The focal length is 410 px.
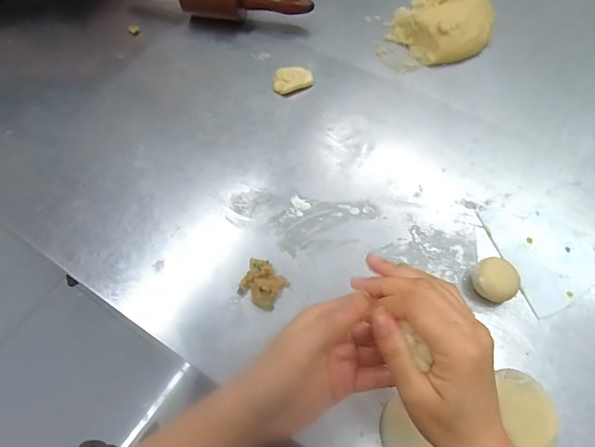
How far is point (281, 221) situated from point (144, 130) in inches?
9.07

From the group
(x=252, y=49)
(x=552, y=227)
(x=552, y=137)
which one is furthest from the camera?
(x=252, y=49)

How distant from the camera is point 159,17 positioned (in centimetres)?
65.4

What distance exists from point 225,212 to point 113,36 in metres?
0.379

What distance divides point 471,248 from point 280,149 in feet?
0.838

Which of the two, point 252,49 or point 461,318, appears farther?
point 252,49

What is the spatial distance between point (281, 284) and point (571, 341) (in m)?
0.291

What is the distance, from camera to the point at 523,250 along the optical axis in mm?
440

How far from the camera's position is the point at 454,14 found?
21.84 inches

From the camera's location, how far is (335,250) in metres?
0.444

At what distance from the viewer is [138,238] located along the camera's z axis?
18.30 inches

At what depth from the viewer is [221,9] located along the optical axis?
23.32 inches

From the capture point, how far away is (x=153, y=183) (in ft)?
1.623

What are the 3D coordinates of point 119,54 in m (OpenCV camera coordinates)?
(-0.266, -0.253, 0.611)

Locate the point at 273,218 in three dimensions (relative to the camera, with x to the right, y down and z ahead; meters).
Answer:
(-0.028, -0.005, 0.466)

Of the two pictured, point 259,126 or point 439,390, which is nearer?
point 439,390

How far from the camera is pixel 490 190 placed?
18.82 inches

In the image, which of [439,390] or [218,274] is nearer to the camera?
[439,390]

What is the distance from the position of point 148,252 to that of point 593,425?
468 mm

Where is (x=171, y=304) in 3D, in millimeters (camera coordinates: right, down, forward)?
(-133, 85, 430)

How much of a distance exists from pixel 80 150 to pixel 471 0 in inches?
22.52

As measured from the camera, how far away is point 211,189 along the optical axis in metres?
0.491

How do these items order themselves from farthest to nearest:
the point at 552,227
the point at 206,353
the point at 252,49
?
the point at 252,49
the point at 552,227
the point at 206,353
